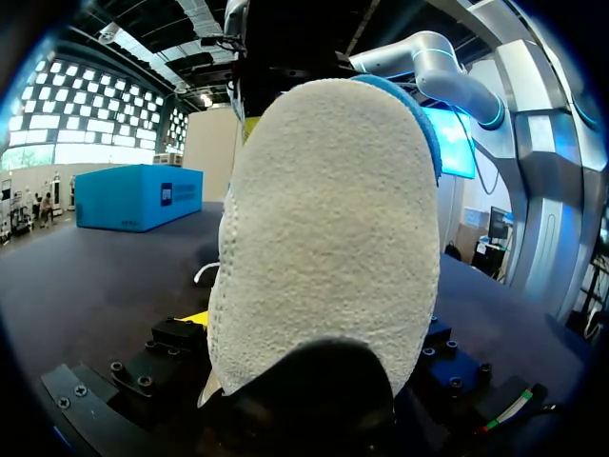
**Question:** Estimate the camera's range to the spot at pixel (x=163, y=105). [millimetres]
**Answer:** 4413 mm.

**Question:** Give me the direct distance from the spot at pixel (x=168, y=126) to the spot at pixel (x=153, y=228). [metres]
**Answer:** About 7.001 m apart.

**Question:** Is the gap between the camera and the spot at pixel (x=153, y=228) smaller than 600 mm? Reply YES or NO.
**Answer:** YES

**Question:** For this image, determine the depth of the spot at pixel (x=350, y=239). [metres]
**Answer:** Close to 0.047 m.

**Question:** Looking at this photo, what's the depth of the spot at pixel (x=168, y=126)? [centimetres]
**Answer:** The camera is 483.1 cm from the spot at pixel (x=168, y=126).

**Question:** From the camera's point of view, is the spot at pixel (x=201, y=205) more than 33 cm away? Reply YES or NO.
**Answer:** YES

